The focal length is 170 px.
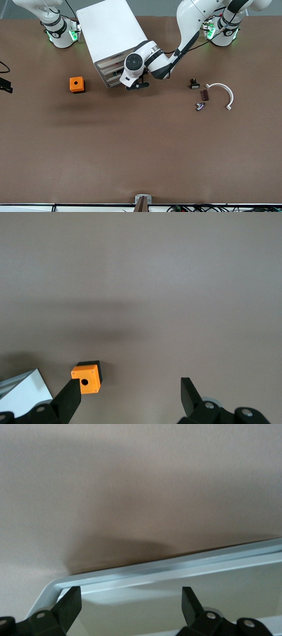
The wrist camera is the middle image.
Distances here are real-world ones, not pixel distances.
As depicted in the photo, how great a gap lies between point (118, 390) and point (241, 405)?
0.44 m

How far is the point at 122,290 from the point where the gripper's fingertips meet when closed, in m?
0.39

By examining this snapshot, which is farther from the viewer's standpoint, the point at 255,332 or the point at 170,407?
the point at 170,407

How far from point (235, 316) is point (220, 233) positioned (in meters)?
0.25

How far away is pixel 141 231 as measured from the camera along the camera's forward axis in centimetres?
48.4

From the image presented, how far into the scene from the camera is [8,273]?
509 mm

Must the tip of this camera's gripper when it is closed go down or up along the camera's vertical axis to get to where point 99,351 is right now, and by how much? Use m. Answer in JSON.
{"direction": "down", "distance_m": 0.049}

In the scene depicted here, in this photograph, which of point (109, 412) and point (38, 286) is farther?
point (109, 412)

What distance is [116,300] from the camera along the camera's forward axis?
525 mm

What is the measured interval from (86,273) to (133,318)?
0.20 metres

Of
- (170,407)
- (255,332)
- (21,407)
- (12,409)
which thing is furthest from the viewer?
(170,407)

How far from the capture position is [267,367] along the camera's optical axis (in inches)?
22.46

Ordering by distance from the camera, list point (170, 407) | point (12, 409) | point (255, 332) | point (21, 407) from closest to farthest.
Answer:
point (12, 409) → point (21, 407) → point (255, 332) → point (170, 407)

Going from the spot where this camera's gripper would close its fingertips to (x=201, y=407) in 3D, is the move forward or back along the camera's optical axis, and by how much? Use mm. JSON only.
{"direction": "back", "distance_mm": 60}

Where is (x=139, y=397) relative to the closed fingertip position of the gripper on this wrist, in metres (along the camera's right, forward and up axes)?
(0.003, 0.431, -0.215)

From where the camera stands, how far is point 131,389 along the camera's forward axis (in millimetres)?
589

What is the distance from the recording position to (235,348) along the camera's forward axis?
55.7 centimetres

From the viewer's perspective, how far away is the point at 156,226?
1.580 ft

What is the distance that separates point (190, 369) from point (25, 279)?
59.7cm

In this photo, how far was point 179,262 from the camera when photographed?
1.648ft

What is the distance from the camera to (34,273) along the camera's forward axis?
509 millimetres

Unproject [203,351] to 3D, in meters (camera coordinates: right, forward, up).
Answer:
(0.202, 0.559, -0.107)

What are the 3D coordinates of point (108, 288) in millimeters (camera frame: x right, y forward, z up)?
(-100, 517, 92)

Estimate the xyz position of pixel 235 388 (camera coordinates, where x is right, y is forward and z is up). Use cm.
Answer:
(32.5, 58.6, -24.0)

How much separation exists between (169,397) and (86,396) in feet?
0.95

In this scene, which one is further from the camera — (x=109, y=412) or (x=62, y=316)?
(x=109, y=412)

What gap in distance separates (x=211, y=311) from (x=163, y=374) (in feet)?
0.85
